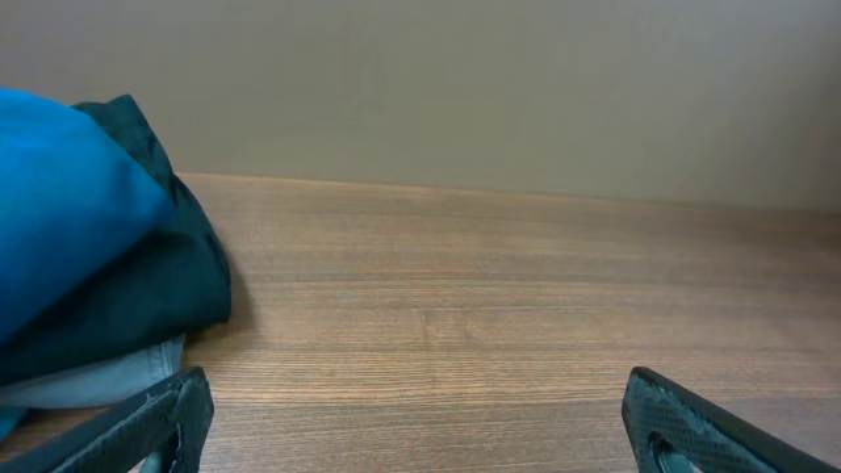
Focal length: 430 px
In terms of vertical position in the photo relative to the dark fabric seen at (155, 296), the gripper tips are further down.
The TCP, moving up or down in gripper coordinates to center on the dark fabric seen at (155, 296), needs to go 8.3 cm down.
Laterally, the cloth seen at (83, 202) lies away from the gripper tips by 18.7 cm to the left.
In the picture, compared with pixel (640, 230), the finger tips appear lower.
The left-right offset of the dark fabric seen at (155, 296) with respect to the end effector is 17.2 cm to the left.
